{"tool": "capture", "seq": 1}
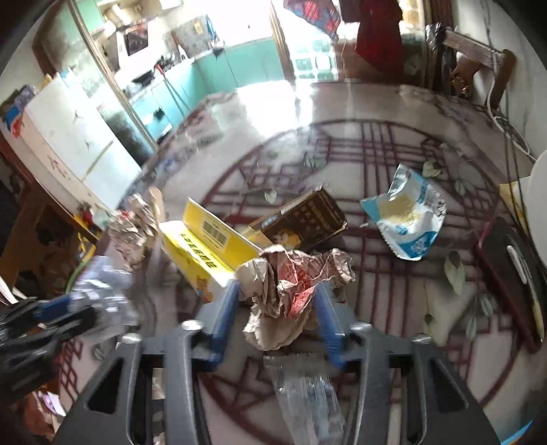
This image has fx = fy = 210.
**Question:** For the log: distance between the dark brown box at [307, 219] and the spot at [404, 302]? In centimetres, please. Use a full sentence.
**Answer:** The distance separating the dark brown box at [307, 219] and the spot at [404, 302] is roughly 11.2 centimeters.

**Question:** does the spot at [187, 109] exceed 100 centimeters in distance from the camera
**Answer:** Yes

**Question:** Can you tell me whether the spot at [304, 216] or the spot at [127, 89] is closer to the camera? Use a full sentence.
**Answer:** Measured from the camera, the closer of the spot at [304, 216] and the spot at [127, 89] is the spot at [304, 216].

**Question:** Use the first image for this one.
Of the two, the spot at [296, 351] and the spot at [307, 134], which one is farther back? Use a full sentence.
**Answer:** Of the spot at [296, 351] and the spot at [307, 134], the one farther from the camera is the spot at [307, 134].

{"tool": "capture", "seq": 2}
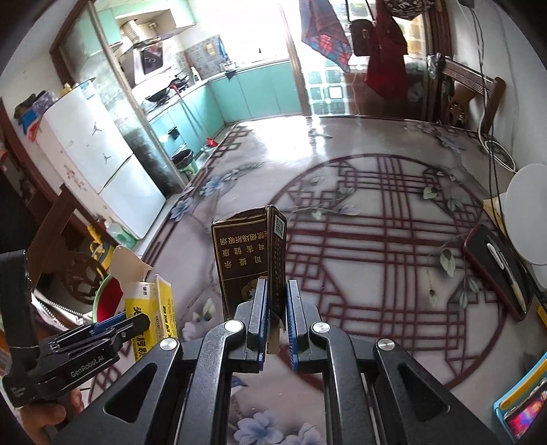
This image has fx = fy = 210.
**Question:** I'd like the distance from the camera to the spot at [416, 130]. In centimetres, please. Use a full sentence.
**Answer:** In this image, the depth of the spot at [416, 130] is roughly 41.2 centimeters.

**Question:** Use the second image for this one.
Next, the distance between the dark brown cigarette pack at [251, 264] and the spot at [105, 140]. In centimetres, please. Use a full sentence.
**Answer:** From the dark brown cigarette pack at [251, 264] to the spot at [105, 140] it is 179.2 centimeters.

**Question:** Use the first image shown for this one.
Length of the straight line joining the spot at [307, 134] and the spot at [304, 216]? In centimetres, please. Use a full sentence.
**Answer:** The spot at [307, 134] and the spot at [304, 216] sit about 17.7 centimeters from each other.

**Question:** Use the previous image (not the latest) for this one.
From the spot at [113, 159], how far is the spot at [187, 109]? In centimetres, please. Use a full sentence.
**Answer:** The spot at [187, 109] lies at a distance from the spot at [113, 159] of about 107.9 centimeters.

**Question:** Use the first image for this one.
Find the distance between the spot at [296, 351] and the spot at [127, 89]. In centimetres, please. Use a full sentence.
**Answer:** distance from the spot at [296, 351] to the spot at [127, 89] is roughly 280.9 centimeters

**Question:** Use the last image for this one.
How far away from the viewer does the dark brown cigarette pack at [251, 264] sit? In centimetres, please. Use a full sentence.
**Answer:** The distance from the camera to the dark brown cigarette pack at [251, 264] comes out to 13.0 centimeters.

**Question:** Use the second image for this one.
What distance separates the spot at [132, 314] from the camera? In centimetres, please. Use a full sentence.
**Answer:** The spot at [132, 314] appears at a camera distance of 17.2 centimeters.

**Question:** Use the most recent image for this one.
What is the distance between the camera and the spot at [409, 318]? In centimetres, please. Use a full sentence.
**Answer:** The distance from the camera to the spot at [409, 318] is 19.4 centimeters.

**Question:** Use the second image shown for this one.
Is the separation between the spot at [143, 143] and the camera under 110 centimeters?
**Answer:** No

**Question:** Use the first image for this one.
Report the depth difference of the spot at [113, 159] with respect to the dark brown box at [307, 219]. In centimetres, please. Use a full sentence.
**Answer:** The extra depth of the spot at [113, 159] over the dark brown box at [307, 219] is 109.9 centimeters.

